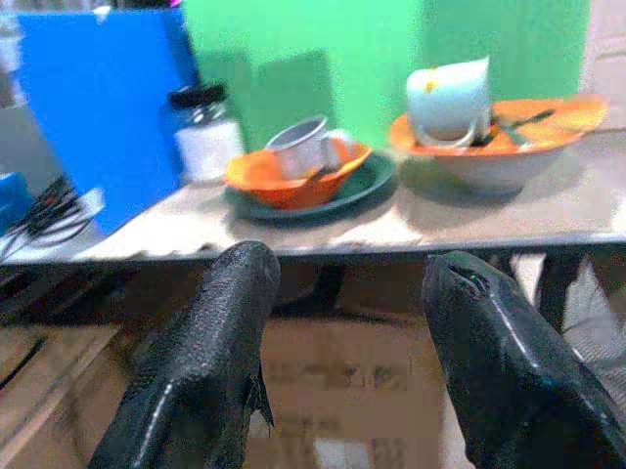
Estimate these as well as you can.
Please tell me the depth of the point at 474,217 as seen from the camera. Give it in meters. 0.418 m.
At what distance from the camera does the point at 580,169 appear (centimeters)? It's about 47.8 cm away.
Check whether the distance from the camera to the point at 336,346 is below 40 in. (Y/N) Y
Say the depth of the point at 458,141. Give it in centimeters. Roughly 40.2 cm from the viewpoint.
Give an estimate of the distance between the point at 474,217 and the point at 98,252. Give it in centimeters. 44.6 cm or so.
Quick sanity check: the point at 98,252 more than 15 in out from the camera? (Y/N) Y
